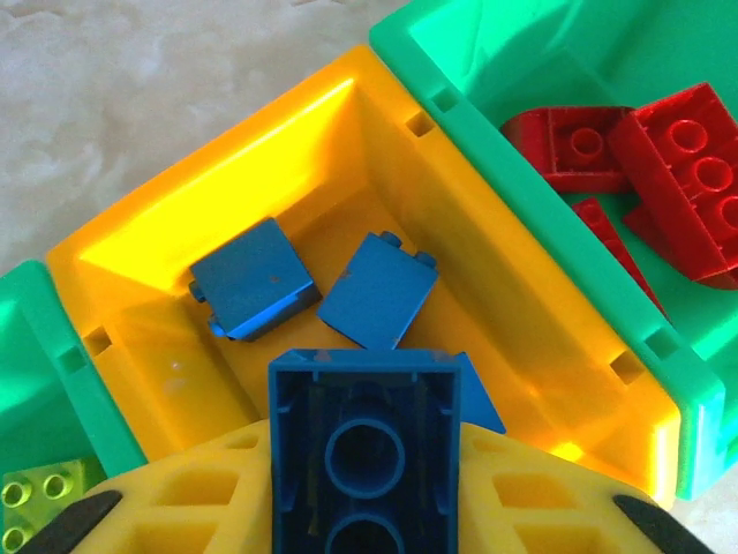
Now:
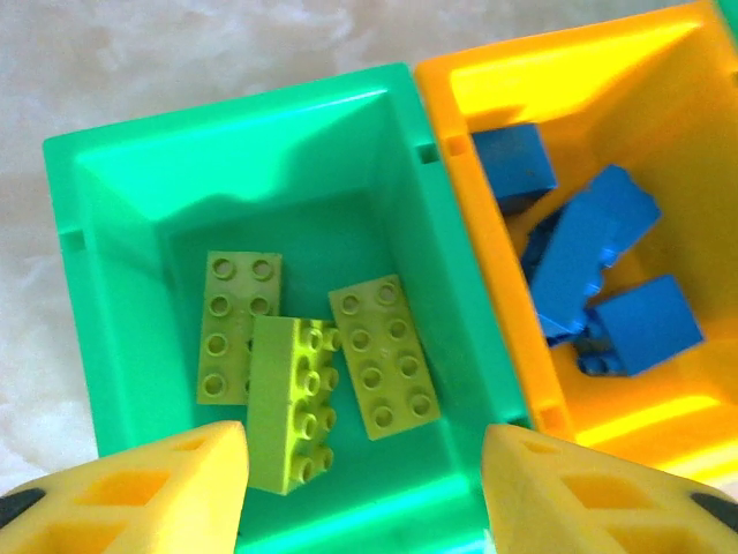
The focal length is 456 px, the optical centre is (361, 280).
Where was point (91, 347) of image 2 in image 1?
out of view
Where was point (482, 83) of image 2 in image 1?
[138, 238]
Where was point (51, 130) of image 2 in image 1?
out of view
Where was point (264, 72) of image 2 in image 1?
[28, 243]
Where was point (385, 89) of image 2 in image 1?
[15, 301]
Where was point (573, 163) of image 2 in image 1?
[364, 220]
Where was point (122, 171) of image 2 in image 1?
out of view
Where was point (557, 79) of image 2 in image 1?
[238, 187]
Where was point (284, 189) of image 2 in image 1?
[49, 379]
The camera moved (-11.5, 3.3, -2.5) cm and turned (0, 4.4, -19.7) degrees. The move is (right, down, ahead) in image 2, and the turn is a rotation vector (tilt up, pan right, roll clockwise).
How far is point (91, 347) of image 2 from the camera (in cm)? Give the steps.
Same point in image 1: out of view, so can't triangulate
Depth by eye ≈ 12.6 cm
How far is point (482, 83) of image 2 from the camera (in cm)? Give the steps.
Same point in image 1: (138, 238)
Lens distortion: small
Without the rotation = (138, 238) rotated by (0, -4.4, 19.7) degrees = (122, 155)
Shift in x = 122 - 482 = -360 px
Pixels from centre = 122 - 361 = -239 px
Depth = (focal length * move right - pixels from centre * move ahead) / shift = (456 * (-11.5) - (-239) * (-2.5)) / (-360) = (-5244 - 597.5) / (-360) = -5841.5 / (-360) = 16.2 cm
